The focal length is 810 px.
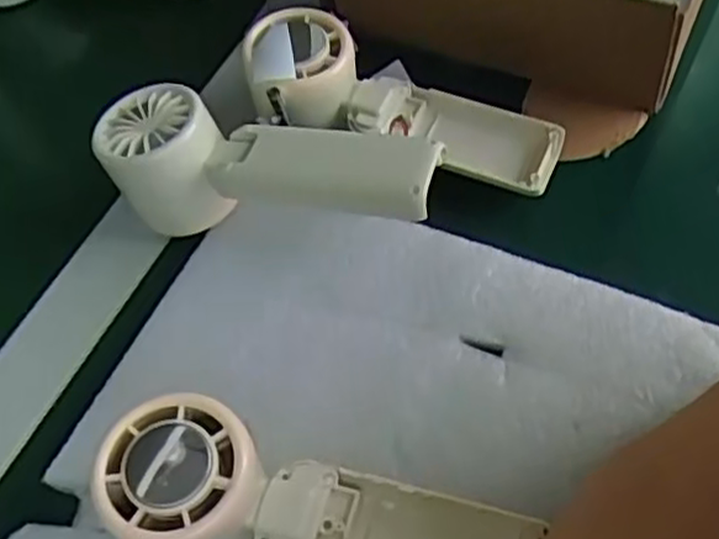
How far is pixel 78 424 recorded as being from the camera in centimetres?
35.7

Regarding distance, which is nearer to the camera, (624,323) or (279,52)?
(624,323)

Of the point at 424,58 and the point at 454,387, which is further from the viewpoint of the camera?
the point at 424,58

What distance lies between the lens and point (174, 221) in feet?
1.312

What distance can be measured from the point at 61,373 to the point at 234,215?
0.107m

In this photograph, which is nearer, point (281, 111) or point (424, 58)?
point (281, 111)

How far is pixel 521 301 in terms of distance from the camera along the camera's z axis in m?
0.365

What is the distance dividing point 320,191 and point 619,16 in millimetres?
174

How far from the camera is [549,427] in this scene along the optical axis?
0.333 m

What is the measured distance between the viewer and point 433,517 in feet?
0.984

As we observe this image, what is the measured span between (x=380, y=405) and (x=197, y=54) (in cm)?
33.9

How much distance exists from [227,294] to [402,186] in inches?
4.03

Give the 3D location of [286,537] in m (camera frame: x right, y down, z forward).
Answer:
(-0.026, 0.097, 0.297)

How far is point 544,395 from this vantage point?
0.342 m

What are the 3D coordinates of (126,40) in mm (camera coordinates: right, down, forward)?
(-158, -156, 563)

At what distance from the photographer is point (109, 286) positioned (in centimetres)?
40.4

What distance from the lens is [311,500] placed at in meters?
0.303

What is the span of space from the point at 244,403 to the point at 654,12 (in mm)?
263

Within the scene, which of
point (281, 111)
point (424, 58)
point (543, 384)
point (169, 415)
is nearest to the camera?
point (169, 415)

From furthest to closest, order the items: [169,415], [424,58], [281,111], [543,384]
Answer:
[424,58] > [281,111] > [543,384] > [169,415]

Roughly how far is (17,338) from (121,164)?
0.299 ft

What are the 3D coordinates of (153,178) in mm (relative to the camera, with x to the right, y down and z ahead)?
(-94, -42, 379)

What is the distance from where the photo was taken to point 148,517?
283 mm
